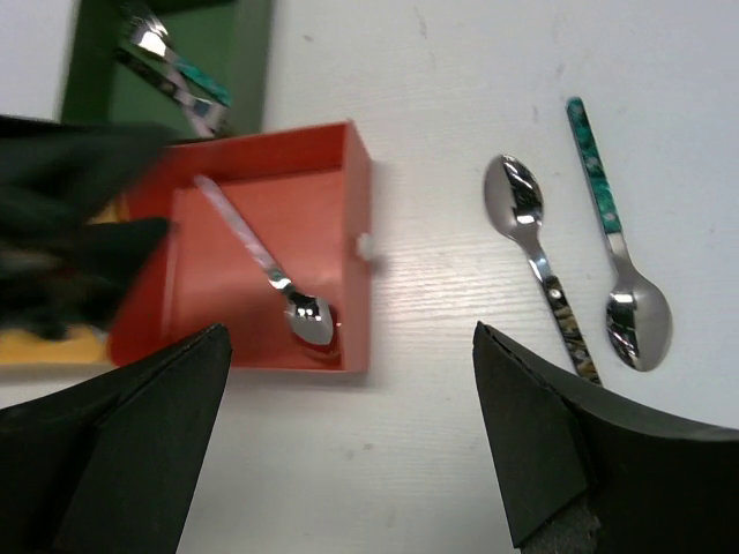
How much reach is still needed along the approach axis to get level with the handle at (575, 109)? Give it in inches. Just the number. 9.8
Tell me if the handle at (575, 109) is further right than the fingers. Yes
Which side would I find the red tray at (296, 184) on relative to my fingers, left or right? left
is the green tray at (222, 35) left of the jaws Yes
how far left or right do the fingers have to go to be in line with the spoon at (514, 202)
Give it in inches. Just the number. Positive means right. 4.4
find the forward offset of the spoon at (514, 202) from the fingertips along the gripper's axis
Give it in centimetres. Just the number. 17.8
